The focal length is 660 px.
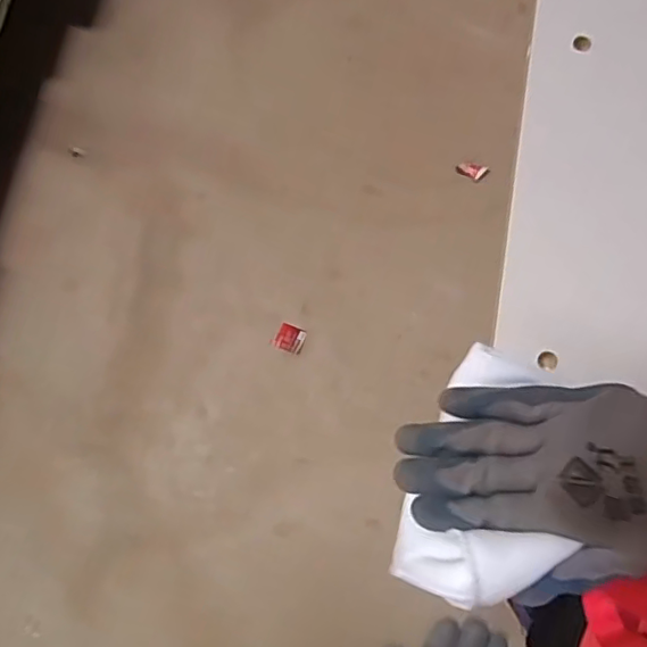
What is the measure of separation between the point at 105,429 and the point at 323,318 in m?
0.46

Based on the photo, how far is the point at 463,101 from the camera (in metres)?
1.39

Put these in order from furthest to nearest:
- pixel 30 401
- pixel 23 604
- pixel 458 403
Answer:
1. pixel 30 401
2. pixel 23 604
3. pixel 458 403

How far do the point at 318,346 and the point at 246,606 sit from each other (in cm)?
48.4

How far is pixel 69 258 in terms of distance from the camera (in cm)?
130.8

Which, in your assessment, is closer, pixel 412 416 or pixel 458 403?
pixel 458 403

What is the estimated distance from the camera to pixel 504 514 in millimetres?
345

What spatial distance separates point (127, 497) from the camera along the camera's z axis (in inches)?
46.58

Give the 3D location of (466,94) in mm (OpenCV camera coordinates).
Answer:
(298, -468, 1399)

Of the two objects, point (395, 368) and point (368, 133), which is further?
point (368, 133)

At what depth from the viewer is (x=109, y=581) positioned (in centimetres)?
113.5

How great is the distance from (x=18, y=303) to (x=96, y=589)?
571 mm

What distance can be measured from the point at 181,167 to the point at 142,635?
0.91m

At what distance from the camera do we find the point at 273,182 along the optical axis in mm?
1377

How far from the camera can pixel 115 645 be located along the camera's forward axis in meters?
1.09

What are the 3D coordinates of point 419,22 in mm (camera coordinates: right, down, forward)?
(207, -642, 1469)

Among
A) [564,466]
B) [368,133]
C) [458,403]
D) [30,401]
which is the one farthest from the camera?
[368,133]

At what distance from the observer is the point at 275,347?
124.4cm

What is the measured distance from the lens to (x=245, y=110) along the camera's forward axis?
4.721ft

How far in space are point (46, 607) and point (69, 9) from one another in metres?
1.22

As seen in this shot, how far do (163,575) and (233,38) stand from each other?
3.683 feet

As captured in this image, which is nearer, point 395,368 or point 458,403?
point 458,403

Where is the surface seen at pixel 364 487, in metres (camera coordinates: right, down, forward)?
(0.075, 0.297, 1.164)
